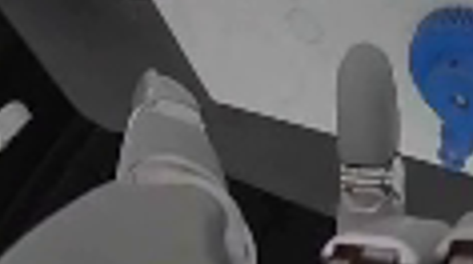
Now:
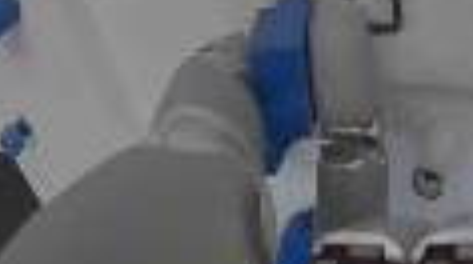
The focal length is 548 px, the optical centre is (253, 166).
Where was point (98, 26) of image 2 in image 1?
out of view
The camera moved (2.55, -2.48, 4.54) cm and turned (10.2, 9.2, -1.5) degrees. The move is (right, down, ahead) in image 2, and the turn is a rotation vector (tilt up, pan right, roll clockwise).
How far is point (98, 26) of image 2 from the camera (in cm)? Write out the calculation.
Same point in image 1: out of view, so can't triangulate
Depth ≈ 20.4 cm
